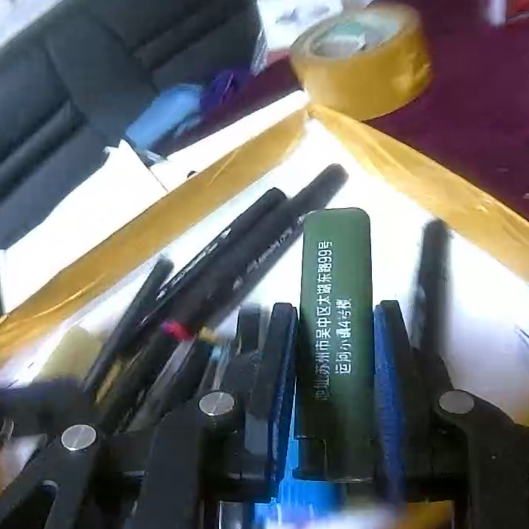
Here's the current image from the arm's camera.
Question: Compared with the dark green lighter at (335,316), does the yellow tape roll at (363,58) need the focus ring turned more toward minimum focus?
Answer: no

Question: If a fog effect that thickens with distance were added to this image, which of the yellow tape roll at (363,58) or the dark green lighter at (335,316) would stay more clearly visible?
Answer: the dark green lighter

